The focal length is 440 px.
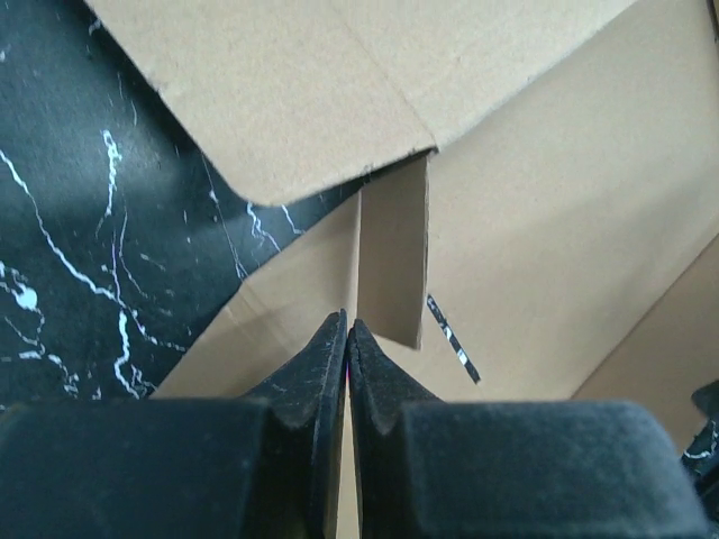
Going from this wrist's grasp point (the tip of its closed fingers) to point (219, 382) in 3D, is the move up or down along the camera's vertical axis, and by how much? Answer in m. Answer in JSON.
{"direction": "down", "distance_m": 0.024}

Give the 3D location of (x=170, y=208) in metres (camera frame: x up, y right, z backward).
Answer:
(0.023, -0.065, -0.156)

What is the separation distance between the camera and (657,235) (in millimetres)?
275

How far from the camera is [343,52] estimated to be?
0.400 ft

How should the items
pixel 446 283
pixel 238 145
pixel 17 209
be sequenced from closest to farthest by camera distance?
pixel 238 145, pixel 17 209, pixel 446 283

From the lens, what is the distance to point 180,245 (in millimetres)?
159

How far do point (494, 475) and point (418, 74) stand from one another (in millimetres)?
123

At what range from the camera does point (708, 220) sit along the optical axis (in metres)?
0.296

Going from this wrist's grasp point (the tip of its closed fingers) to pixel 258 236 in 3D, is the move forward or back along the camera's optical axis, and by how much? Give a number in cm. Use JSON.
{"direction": "forward", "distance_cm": 2.2}

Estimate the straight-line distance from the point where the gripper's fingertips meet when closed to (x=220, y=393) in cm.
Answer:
6.2

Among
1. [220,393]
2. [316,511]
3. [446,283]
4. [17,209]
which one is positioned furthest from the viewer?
[446,283]

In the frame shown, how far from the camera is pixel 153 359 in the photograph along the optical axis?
161 mm

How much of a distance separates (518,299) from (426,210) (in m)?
0.123

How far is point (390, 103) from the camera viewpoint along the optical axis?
0.125 m

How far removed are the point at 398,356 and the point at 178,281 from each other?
0.103 metres

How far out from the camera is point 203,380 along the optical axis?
170mm

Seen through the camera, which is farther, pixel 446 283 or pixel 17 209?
pixel 446 283

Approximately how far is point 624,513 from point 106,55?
0.172m

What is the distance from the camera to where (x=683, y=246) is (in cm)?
28.9

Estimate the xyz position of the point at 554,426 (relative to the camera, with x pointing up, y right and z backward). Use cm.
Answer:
(-1.1, 1.5, -3.2)

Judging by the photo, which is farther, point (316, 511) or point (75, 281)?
point (75, 281)

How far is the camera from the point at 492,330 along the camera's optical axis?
22.8cm

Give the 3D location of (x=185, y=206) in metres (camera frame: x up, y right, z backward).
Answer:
(0.024, -0.060, -0.158)

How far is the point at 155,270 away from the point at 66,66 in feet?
0.230

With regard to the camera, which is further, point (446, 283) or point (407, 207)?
point (446, 283)

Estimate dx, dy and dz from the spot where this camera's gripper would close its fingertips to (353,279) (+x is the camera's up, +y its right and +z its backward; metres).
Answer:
(0.016, 0.003, -0.040)

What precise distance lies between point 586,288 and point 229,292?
202mm
